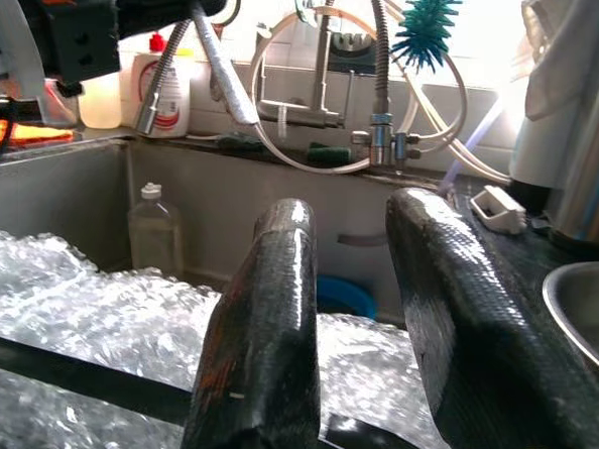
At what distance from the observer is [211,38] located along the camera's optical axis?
19.3 cm

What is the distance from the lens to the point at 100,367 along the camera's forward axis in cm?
14.5

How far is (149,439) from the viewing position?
5.02 inches

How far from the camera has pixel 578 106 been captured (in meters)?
0.364

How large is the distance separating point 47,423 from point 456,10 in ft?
1.412

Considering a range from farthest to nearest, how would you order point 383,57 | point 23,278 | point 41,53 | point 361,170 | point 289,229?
point 361,170, point 383,57, point 23,278, point 41,53, point 289,229

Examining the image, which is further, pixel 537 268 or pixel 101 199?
pixel 101 199

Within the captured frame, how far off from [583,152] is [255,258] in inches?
13.91

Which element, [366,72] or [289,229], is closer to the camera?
[289,229]

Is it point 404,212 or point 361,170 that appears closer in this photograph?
point 404,212

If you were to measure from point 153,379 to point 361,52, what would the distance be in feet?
1.814

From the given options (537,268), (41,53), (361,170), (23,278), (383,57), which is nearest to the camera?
(41,53)

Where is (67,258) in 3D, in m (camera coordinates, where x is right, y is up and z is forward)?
(-0.123, -0.018, 0.212)

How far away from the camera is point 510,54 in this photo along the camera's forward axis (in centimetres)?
49.7

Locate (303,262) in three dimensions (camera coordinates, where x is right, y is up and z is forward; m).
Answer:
(0.001, -0.006, 0.068)

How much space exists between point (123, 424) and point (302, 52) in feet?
1.895

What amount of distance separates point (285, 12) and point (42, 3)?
1.605 feet

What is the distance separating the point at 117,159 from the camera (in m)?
0.662

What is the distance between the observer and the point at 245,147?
617 millimetres

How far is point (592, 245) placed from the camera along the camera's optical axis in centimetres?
31.8

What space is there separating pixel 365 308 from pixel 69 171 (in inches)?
18.55

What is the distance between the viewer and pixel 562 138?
383 mm

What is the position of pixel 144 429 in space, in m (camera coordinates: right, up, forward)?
(-0.050, -0.066, 0.130)
